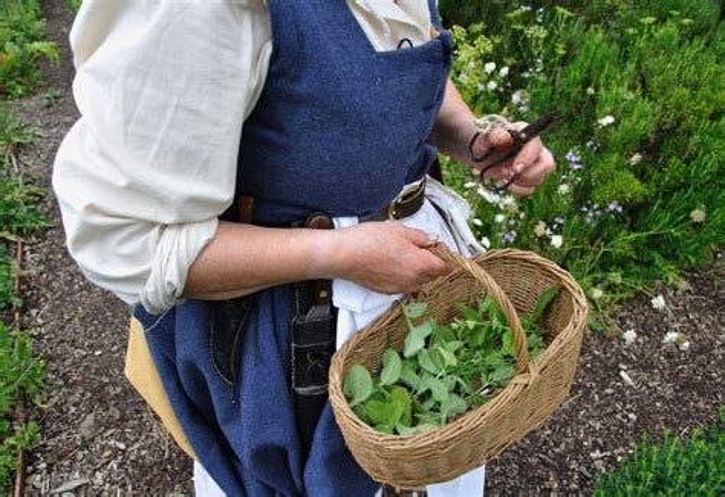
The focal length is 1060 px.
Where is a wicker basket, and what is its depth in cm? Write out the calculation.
Location: (505, 404)
Edges: (364, 468), (569, 276)
Span in the image = sqrt((569 - 364)^2 + (468 - 276)^2) = 281 px
Real span ≈ 30.5 cm
Depth = focal length * real span / span in the image = 1060 * 30.5 / 281 = 115.1 cm
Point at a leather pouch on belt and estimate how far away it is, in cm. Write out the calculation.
Location: (311, 370)
Edges: (305, 450), (315, 317)
Span in the image = sqrt((315 - 305)^2 + (450 - 317)^2) = 133 px
Real span ≈ 15.4 cm
Depth = focal length * real span / span in the image = 1060 * 15.4 / 133 = 122.7 cm
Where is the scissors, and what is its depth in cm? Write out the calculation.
Location: (511, 150)
Edges: (481, 173), (557, 113)
Span in the image = sqrt((557 - 481)^2 + (173 - 113)^2) = 97 px
Real span ≈ 12.1 cm
Depth = focal length * real span / span in the image = 1060 * 12.1 / 97 = 132.2 cm
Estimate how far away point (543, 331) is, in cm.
131.2
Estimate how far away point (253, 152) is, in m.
1.12
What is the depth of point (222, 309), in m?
1.21
